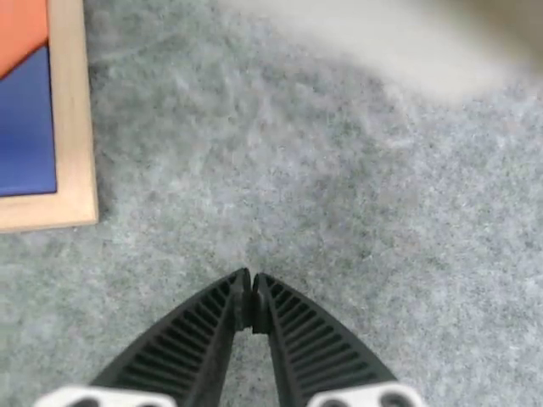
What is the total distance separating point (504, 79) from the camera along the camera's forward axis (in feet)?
0.640

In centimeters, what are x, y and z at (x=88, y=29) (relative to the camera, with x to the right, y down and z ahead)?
(-6.3, -6.0, 13.6)

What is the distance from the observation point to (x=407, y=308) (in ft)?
0.541

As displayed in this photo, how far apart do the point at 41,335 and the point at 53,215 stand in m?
0.038

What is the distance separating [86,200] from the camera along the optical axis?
0.421ft

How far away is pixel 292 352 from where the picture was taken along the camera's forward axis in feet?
0.293

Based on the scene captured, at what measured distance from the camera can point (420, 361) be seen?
0.164 meters

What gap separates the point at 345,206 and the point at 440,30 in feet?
0.329

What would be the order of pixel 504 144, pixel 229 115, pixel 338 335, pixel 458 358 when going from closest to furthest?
pixel 338 335
pixel 229 115
pixel 458 358
pixel 504 144

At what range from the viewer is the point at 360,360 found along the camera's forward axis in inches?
3.29

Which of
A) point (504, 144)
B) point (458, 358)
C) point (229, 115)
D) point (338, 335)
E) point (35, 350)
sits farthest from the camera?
point (504, 144)

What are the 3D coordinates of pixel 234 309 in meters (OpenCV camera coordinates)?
(-0.010, 0.032, 0.112)

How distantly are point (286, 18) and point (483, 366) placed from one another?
0.176 m

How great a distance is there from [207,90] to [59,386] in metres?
0.112

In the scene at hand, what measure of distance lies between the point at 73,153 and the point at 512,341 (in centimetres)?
20.4

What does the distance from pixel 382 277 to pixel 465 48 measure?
120 mm

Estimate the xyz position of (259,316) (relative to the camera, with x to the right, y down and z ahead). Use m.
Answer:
(-0.003, 0.035, 0.115)

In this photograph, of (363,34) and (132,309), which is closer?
(132,309)

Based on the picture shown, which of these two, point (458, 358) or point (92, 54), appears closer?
point (92, 54)

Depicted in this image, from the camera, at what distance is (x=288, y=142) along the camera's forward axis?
0.508 ft

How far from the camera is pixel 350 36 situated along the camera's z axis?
0.169 m

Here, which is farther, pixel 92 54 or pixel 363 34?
pixel 363 34

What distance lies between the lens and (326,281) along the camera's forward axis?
15.4 cm
